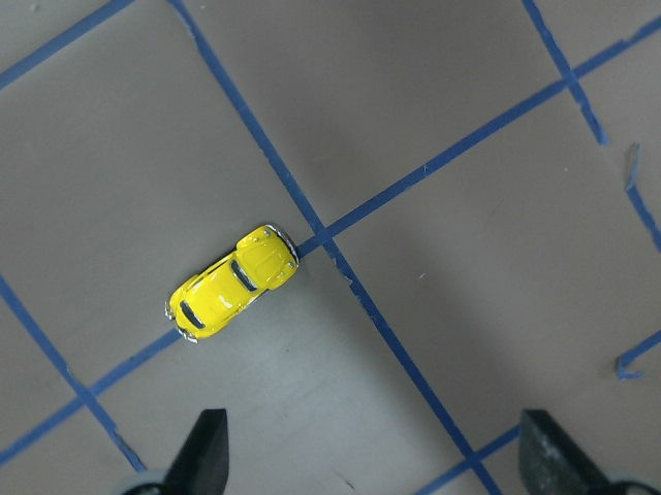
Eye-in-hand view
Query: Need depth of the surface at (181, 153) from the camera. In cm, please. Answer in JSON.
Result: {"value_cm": 35.4}
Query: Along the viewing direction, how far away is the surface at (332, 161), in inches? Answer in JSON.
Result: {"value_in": 14.2}
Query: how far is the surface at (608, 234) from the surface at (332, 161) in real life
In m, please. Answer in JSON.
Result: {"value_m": 0.225}
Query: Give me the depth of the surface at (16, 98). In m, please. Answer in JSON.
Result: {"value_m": 0.344}
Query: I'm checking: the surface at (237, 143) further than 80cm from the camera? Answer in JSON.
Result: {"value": false}
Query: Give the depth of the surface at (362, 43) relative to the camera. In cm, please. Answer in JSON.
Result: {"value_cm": 35.2}
